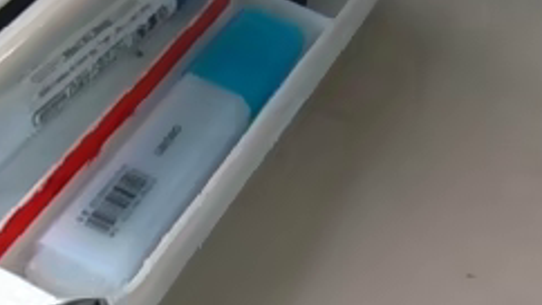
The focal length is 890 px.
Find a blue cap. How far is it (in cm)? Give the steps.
Pixel: (256, 52)
Edges: (218, 33), (285, 77)
Size in the image = √((285 - 218)² + (77 - 33)²) = 80 px
Real size ≈ 2.6 cm
Distance from the camera = focal length · real size / size in the image = 890 · 2.6 / 80 = 28.9 cm
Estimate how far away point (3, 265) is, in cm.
21.4
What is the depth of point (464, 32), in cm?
31.6
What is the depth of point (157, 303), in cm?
22.0
